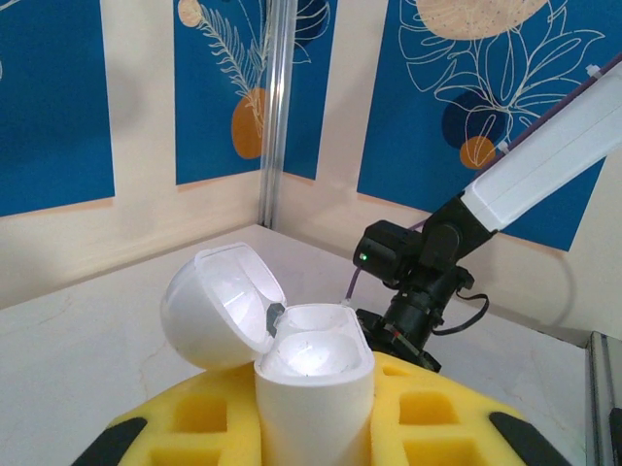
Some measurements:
Compared with the spot at (264, 415), the spot at (392, 136) is farther from the lens by 72 cm.
The camera depth at the spot at (242, 198) is 92 cm.
Of the spot at (431, 299) and the spot at (328, 422), the one farther from the camera is the spot at (431, 299).
Looking through the camera, the spot at (333, 372) is about 6 cm away.
From the lens, the spot at (241, 54) is about 79 cm away.
